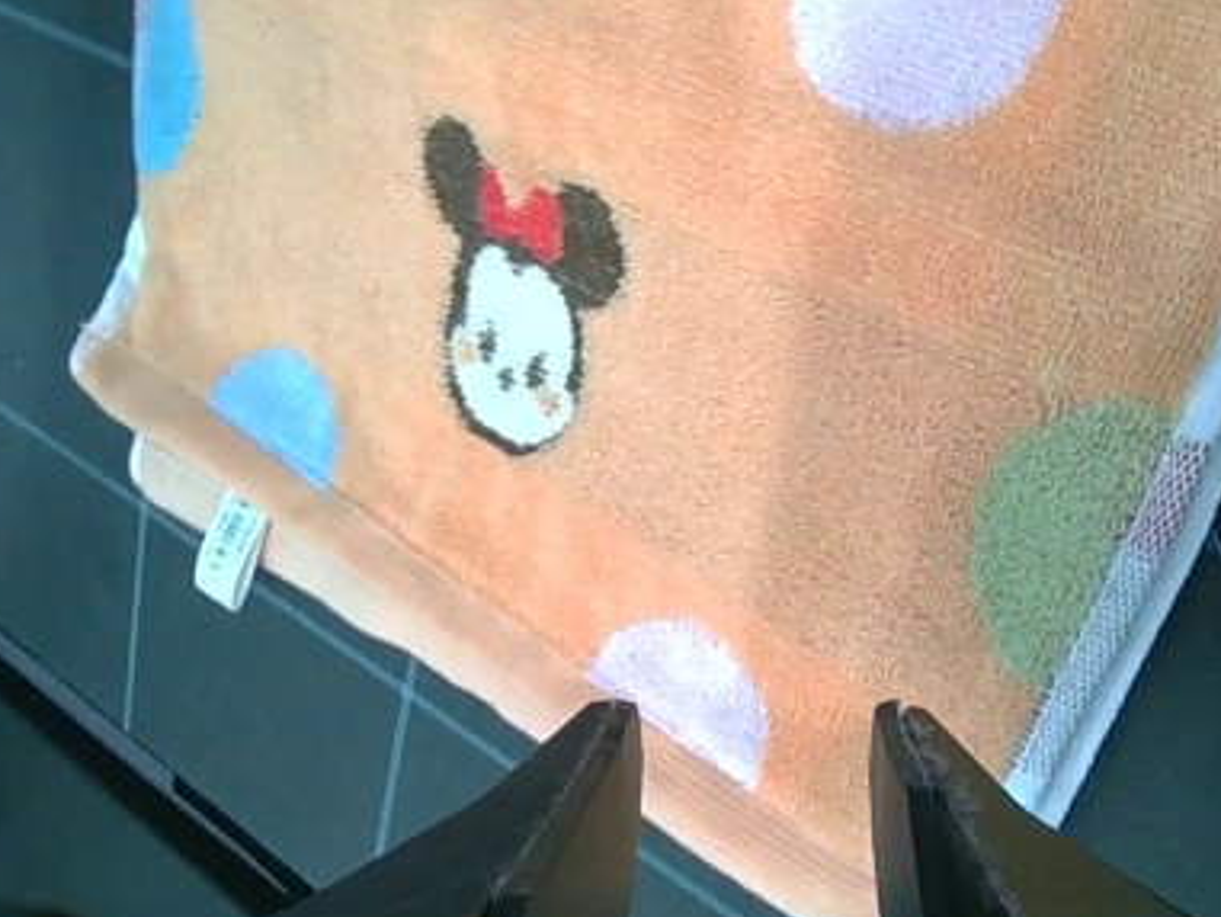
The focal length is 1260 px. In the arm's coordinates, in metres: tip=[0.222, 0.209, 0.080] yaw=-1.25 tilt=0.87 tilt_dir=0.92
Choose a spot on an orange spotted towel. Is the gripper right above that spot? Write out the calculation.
Orange spotted towel: pixel (716, 261)
Spot straight below the gripper: (964, 634)
Error right in the picture ~ -0.044 m
Error up in the picture ~ 0.058 m
Picture right, in the arm's axes = (cos(yaw), sin(yaw)) = (cos(-1.25), sin(-1.25)) = (0.315, -0.949)
Picture up, in the arm's axes = (-sin(yaw), cos(yaw)) = (0.949, 0.315)
Move = error right * picture right + error up * picture up = -0.044 * (0.315, -0.949) + 0.058 * (0.949, 0.315) = (0.041, 0.060) m
Goal = tip + move = (0.222, 0.209) + (0.041, 0.060) = (0.263, 0.269) m
Distance to move = sqrt(0.041**2 + 0.060**2) = 0.073 m
Lined up (within 0.02 m)? 0.073 >= 0.02, so no
